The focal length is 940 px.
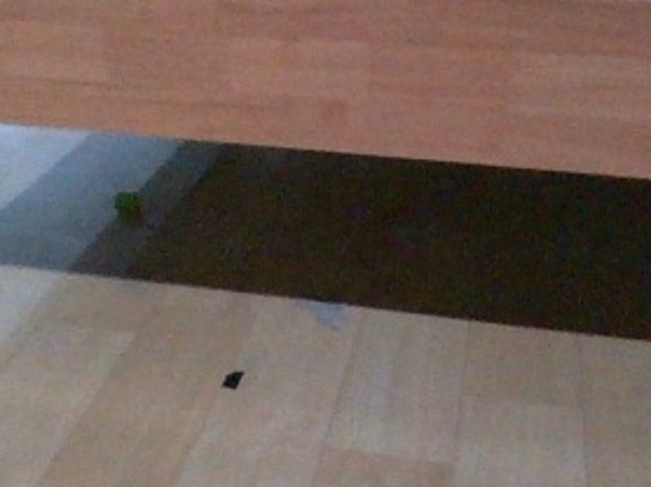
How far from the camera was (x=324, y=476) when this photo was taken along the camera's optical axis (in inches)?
33.94

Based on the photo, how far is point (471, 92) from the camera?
0.899 meters

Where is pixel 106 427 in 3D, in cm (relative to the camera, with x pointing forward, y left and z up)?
(92.2, 22.0, -18.5)

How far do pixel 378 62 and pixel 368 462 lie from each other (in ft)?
1.254

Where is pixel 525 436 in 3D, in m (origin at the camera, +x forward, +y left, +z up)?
(0.913, -0.197, -0.191)

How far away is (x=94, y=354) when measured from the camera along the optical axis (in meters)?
1.031

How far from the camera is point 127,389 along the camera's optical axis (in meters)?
0.976

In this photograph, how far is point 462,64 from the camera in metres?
0.891

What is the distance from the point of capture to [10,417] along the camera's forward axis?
936 mm

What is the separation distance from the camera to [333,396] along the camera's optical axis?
0.969m

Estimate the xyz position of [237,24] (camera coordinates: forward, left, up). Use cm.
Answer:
(92.0, 8.5, 21.1)

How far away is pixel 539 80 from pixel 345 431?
1.261 feet

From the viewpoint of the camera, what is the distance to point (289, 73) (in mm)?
928

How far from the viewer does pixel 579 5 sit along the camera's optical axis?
85.0cm
